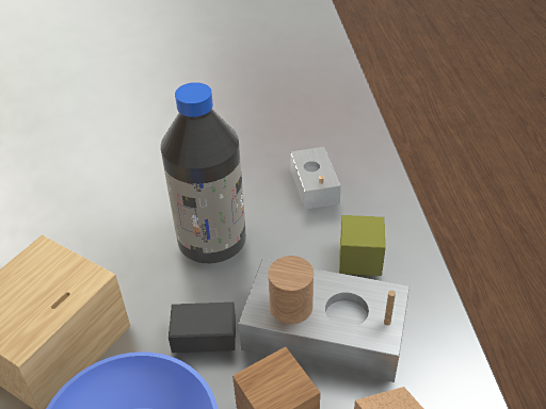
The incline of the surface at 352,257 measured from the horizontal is 90°.
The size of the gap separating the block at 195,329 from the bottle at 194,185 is 6.5 centimeters.
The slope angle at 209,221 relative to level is 90°.
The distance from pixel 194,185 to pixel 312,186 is 15.0 centimeters.
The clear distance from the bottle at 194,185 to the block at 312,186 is 6.6 centimeters.
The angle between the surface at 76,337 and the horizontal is 90°.
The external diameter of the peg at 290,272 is 3.6 centimeters.
